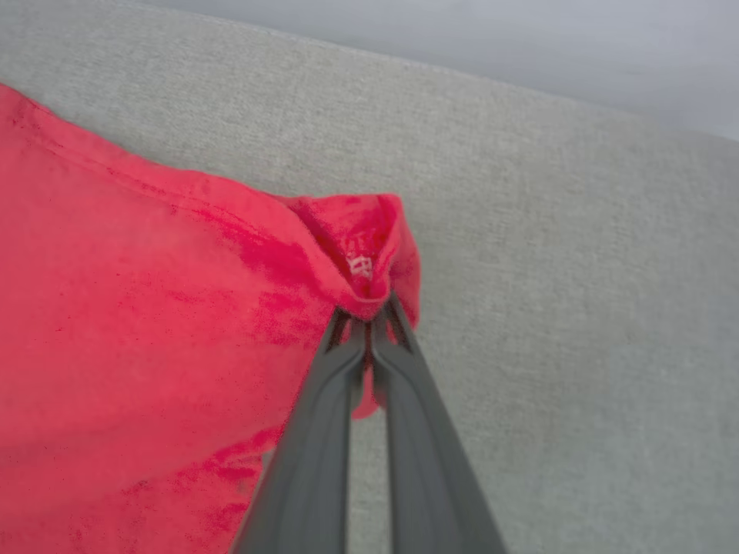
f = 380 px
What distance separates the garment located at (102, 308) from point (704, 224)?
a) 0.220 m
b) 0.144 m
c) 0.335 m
c
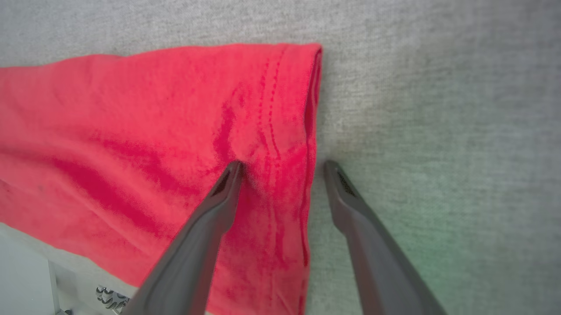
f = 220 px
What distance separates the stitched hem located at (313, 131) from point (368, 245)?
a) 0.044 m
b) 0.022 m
a
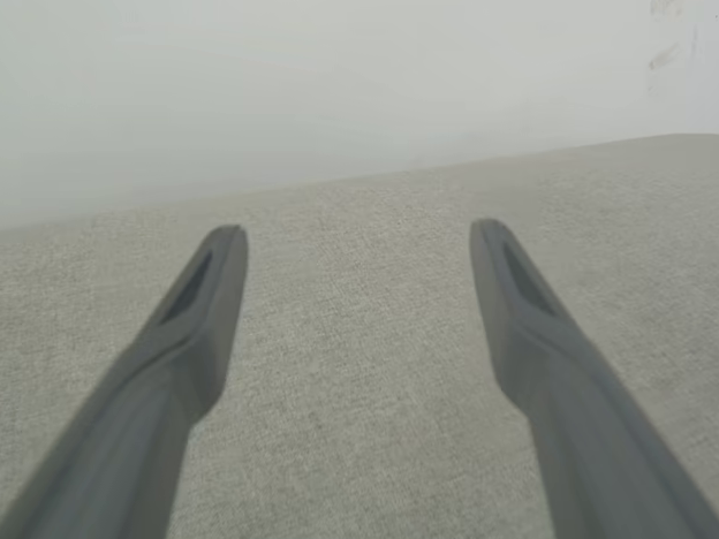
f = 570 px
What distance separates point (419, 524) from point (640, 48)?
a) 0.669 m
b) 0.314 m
a
